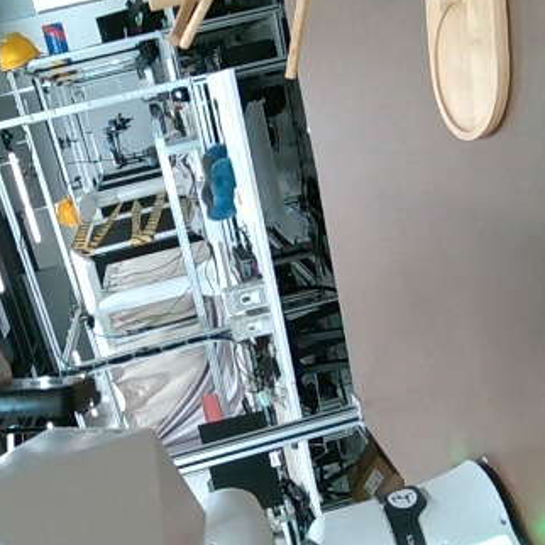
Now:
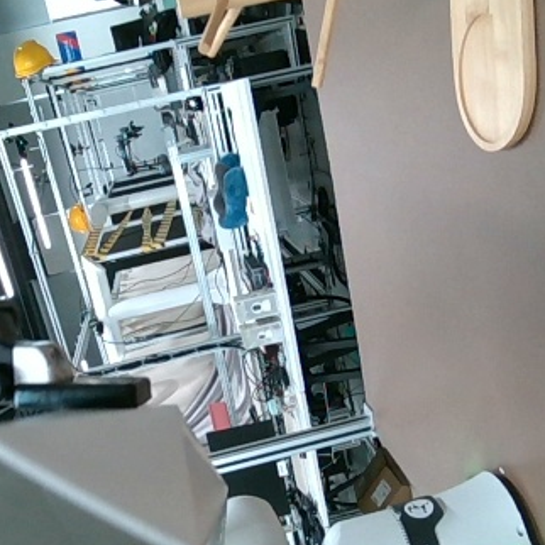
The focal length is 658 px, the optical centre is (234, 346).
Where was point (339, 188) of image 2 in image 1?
[322, 178]
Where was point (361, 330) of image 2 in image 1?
[347, 322]
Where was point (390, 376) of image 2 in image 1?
[376, 366]
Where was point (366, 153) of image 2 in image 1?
[348, 143]
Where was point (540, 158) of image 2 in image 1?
[515, 146]
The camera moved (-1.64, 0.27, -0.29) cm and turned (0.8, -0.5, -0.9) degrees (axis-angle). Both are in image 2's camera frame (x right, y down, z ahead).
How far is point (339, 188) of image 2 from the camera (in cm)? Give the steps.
In image 1: (322, 178)
Lens distortion: small
Without the rotation = (322, 178) rotated by (-0.8, 0.5, 0.9) degrees = (330, 189)
Shift in x = 330 - 339 = -9 px, too small to triangulate
Depth by eye ≈ 138.2 cm
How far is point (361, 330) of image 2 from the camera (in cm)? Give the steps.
In image 1: (347, 322)
Lens distortion: small
Without the rotation = (347, 322) rotated by (-0.8, 0.5, 0.9) degrees = (353, 333)
Shift in x = 353 - 361 = -8 px, too small to triangulate
Depth by eye ≈ 148.7 cm
